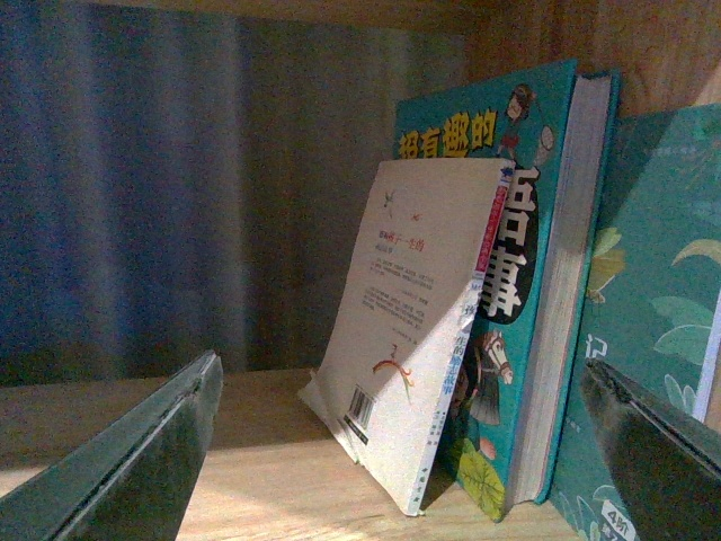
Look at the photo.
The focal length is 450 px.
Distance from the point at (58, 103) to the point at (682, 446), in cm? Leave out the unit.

55.5

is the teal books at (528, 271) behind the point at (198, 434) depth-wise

Yep.

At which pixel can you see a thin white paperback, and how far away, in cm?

(410, 337), 28.4 cm

